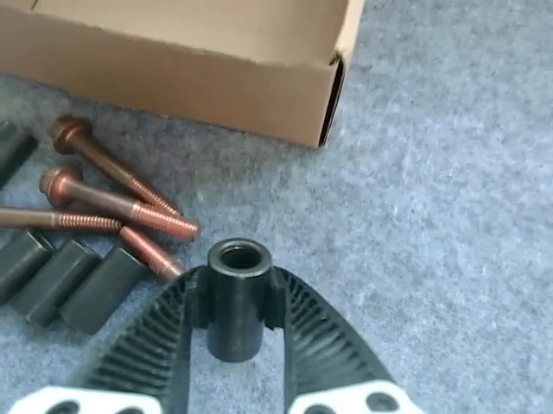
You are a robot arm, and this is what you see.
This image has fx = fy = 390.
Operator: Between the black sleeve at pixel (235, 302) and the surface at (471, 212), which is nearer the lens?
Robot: the black sleeve at pixel (235, 302)
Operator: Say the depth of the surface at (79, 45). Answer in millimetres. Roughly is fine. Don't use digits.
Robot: one hundred fifty-three millimetres
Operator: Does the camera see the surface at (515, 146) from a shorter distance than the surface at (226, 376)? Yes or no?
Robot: no
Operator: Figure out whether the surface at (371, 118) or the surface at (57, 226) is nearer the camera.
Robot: the surface at (57, 226)
